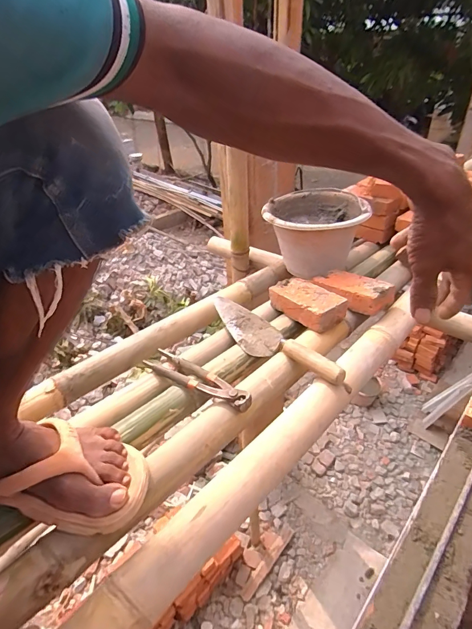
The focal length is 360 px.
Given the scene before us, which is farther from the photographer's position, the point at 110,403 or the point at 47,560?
the point at 110,403

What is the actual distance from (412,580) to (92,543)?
14.81 inches

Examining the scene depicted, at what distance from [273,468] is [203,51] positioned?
0.464 meters

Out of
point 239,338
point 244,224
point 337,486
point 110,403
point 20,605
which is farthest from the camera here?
point 337,486

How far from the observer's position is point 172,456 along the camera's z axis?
0.512 metres

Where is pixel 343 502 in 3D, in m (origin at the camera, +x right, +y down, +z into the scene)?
(0.705, 1.195, 2.400)

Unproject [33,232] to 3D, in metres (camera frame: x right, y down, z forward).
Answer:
(-0.157, -0.066, 0.291)

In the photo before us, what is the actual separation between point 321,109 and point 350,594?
2.458 metres

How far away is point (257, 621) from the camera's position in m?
1.982

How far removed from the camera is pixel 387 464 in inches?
100.62

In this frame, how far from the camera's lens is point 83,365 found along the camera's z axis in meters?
0.680

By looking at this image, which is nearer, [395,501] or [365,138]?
[365,138]

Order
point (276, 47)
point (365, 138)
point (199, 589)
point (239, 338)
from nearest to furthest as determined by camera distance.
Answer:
point (276, 47) < point (365, 138) < point (239, 338) < point (199, 589)

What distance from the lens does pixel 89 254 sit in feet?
1.065

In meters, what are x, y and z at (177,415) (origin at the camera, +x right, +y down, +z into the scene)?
(-0.089, 0.155, 0.593)

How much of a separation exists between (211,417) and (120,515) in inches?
6.57

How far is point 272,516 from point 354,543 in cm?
49.7

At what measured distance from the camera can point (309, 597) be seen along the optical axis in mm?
2032

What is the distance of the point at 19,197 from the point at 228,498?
387mm

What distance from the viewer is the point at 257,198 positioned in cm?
135.0

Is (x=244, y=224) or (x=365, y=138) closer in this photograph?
(x=365, y=138)

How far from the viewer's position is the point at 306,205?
36.81 inches

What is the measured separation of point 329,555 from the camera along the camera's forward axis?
2.177 meters
